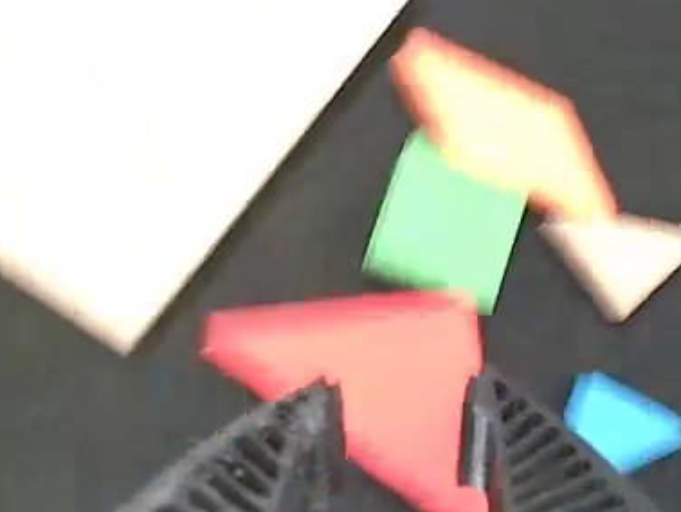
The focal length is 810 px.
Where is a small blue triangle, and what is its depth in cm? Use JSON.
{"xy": [622, 419], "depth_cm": 21.2}
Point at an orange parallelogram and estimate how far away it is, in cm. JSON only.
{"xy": [501, 125], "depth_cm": 21.2}
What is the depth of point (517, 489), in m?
0.103
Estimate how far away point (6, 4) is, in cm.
18.3
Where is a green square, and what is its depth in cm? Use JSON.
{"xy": [447, 224], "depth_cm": 20.3}
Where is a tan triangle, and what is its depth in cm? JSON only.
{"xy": [622, 260], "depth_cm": 22.1}
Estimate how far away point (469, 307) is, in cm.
20.2
